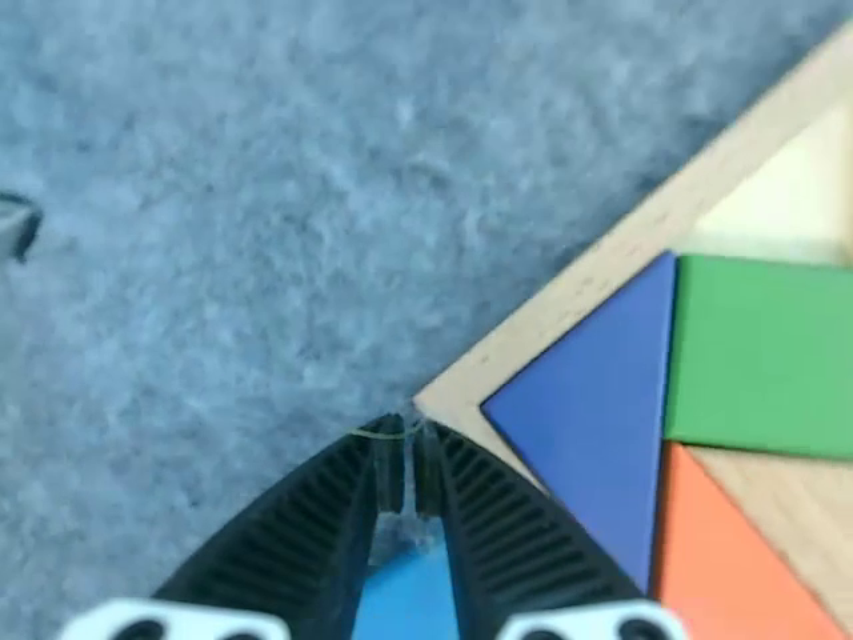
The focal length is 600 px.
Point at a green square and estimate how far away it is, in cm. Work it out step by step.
Pixel: (760, 352)
Endpoints: (757, 450), (774, 263)
Span in the image = √((774 - 757)² + (450 - 263)²) = 188 px
Physical span ≈ 3.5 cm
Depth = focal length · physical span / span in the image = 600 · 3.5 / 188 = 11.2 cm
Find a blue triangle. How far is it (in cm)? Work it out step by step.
Pixel: (593, 402)
Endpoints: (483, 407), (662, 422)
Span in the image = √((662 - 483)² + (422 - 407)²) = 180 px
Physical span ≈ 3.4 cm
Depth = focal length · physical span / span in the image = 600 · 3.4 / 180 = 11.3 cm
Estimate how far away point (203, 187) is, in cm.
12.4
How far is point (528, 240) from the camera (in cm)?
12.2
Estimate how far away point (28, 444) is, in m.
0.126
